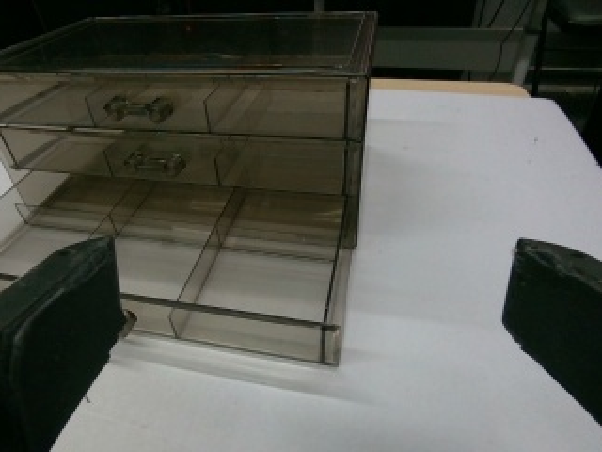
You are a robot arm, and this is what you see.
> Where in the image can you see the open drawer? If it isn't there, say 'can't see it'.
(158, 258)
